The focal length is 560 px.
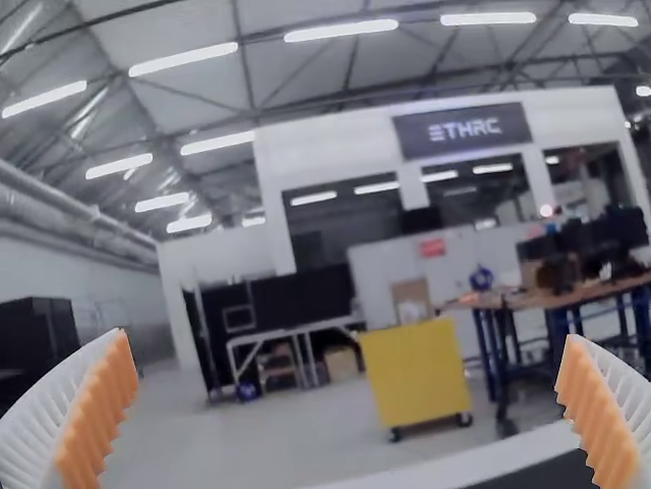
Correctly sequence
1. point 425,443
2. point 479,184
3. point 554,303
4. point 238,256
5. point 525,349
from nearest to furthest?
point 554,303
point 425,443
point 525,349
point 479,184
point 238,256

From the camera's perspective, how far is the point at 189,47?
4.048m

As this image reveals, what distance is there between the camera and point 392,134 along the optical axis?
18.675 ft

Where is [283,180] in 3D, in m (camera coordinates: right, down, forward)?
(-0.701, -0.766, 5.778)

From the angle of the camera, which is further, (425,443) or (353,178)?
(353,178)

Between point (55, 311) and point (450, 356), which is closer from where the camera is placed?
point (450, 356)

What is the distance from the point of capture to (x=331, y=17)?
4168mm

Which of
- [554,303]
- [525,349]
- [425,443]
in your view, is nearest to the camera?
[554,303]

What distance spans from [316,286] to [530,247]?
2.779 meters

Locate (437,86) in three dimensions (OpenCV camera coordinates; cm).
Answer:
(92.1, -178.1, 566.2)

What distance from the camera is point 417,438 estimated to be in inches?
137.47

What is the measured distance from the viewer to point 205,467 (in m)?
3.495

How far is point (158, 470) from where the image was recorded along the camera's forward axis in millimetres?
3486

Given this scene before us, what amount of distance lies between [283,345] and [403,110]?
2.783 meters

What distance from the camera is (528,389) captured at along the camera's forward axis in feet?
13.290

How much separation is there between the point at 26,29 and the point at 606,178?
5.825 metres

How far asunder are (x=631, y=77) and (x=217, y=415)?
223.12 inches

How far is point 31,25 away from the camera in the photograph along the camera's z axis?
9.818 ft

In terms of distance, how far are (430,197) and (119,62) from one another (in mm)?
3405

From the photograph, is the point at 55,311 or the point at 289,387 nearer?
the point at 55,311

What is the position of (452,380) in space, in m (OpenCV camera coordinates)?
(0.661, 0.819, 3.546)

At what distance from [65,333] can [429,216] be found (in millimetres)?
4080

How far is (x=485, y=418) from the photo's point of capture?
3.616m
